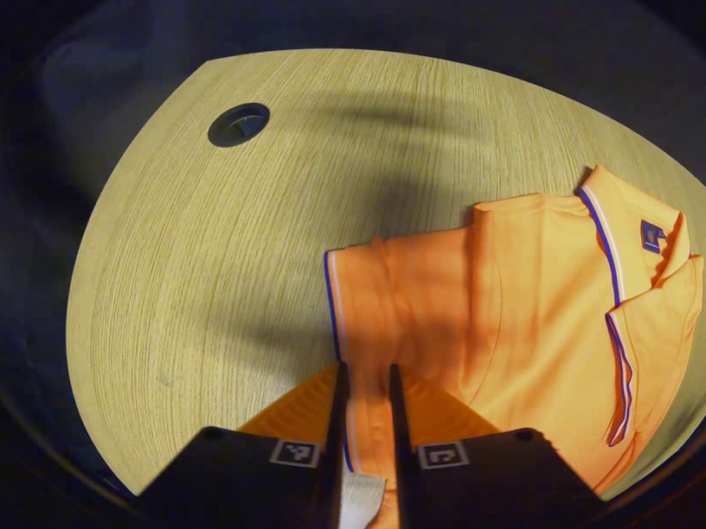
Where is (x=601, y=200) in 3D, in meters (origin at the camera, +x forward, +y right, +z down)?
(0.138, 0.184, -0.053)

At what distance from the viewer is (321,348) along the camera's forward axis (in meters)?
0.142

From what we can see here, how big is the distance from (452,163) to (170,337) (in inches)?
8.86

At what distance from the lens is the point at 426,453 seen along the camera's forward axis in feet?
0.203

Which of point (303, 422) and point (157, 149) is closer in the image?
point (303, 422)

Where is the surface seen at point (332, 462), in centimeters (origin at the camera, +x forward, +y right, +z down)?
(6.6, -0.8, 7.0)

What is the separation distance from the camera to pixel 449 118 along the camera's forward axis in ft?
0.541

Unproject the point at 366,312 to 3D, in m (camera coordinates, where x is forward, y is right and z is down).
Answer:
(0.143, 0.007, 0.029)

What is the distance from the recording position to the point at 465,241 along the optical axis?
14.7cm

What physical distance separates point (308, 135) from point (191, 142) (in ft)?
0.351

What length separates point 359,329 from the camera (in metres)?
0.142

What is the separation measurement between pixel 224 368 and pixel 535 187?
0.237m

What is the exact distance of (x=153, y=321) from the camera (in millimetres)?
152

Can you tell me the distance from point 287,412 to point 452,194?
15.5cm

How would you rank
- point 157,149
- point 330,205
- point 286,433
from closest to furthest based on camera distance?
point 286,433 → point 330,205 → point 157,149

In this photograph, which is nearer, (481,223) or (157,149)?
(481,223)

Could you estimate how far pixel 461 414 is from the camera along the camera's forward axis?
0.295 ft

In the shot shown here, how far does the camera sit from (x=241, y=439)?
66 mm

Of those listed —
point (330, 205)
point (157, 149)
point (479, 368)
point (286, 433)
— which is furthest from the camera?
point (157, 149)

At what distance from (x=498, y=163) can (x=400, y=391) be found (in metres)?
0.167

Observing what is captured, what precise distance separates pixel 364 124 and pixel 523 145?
0.384ft

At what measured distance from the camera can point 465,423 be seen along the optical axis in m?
0.082
